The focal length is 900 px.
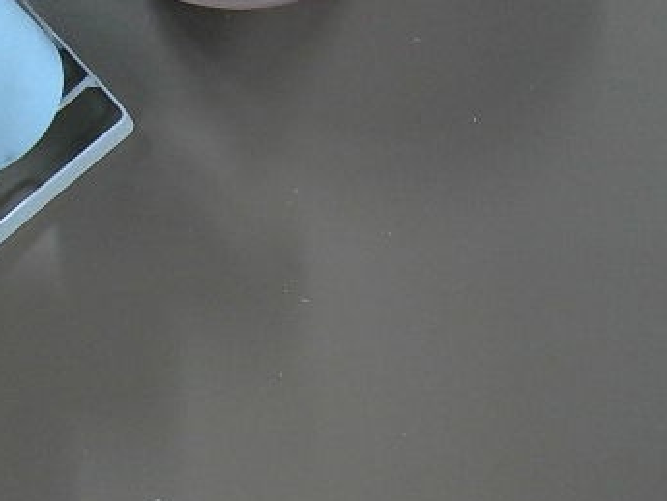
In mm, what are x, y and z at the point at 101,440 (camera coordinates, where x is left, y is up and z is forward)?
(103, -85, 403)

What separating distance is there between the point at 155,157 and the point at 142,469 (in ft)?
0.47

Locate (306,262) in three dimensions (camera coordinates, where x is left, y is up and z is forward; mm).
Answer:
(12, -5, 418)

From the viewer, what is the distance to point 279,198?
42.6cm

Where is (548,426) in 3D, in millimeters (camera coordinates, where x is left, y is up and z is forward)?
(-96, -79, 393)

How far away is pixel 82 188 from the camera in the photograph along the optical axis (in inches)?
17.01

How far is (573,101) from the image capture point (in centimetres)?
43.0

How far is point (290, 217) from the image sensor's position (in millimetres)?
423

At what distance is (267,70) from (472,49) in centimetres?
9.9

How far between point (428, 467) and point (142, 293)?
0.15 metres

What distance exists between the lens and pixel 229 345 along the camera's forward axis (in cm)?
41.0

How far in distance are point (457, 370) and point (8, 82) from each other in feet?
0.71

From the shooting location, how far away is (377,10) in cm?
44.6

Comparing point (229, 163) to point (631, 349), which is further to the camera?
point (229, 163)

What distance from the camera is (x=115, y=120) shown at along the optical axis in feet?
1.42

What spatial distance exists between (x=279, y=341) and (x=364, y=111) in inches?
4.60

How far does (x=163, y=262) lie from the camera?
1.382ft

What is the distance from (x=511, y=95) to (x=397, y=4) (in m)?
0.07

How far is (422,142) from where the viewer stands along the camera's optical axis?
429mm

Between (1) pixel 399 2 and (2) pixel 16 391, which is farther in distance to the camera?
(1) pixel 399 2
